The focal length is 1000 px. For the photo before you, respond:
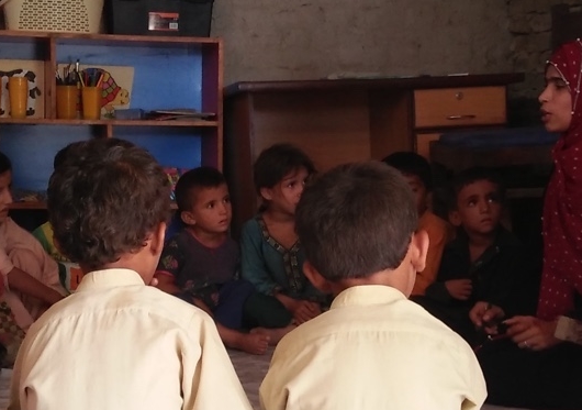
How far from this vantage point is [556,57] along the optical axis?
10.8 feet

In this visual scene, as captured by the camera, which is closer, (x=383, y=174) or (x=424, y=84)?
(x=383, y=174)

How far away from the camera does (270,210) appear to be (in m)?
4.10

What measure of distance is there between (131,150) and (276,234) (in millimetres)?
1967

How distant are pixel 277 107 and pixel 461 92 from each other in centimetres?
92

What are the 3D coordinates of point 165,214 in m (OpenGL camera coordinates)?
(-0.25, -0.02, -2.00)

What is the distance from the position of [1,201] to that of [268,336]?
1.18 m

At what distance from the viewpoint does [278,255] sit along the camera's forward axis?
4016 mm

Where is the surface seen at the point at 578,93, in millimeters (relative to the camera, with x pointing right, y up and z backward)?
(903, 353, -3252)

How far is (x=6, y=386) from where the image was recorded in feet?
11.2

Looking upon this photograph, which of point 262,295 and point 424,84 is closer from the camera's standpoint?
point 262,295

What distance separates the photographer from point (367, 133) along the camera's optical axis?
5.28m

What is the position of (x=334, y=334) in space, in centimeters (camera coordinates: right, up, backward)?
(7, -23, -180)

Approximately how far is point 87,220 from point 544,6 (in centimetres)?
387

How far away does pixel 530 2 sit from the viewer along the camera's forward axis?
210 inches

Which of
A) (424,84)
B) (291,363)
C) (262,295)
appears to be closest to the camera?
(291,363)

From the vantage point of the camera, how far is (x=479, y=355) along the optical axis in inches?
129

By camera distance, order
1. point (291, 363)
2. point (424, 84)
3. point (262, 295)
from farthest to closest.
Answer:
point (424, 84), point (262, 295), point (291, 363)

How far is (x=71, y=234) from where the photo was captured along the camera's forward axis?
1.92 meters

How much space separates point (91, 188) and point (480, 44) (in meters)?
4.01

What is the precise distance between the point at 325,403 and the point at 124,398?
0.35 m

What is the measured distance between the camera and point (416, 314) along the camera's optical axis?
183 centimetres

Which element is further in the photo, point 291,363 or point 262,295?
point 262,295
